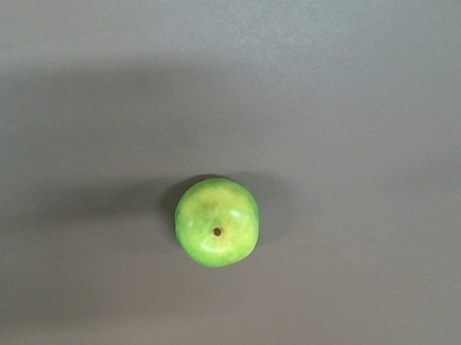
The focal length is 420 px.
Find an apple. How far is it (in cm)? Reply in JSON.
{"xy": [216, 224], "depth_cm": 36.8}
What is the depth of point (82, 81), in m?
0.380
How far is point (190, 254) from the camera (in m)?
0.383
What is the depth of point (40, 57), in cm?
37.1
